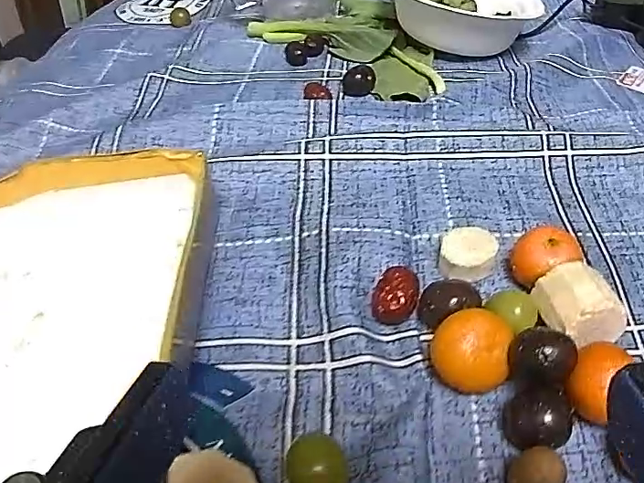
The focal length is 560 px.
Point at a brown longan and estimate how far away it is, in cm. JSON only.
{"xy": [536, 473], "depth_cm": 18.0}
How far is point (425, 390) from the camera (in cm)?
22.5
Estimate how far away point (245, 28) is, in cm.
55.0
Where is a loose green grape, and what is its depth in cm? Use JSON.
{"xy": [317, 467], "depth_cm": 18.3}
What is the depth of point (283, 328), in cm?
25.6
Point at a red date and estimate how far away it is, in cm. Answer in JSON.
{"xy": [394, 294], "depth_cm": 25.2}
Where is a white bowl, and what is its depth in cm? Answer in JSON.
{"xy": [463, 26], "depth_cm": 44.5}
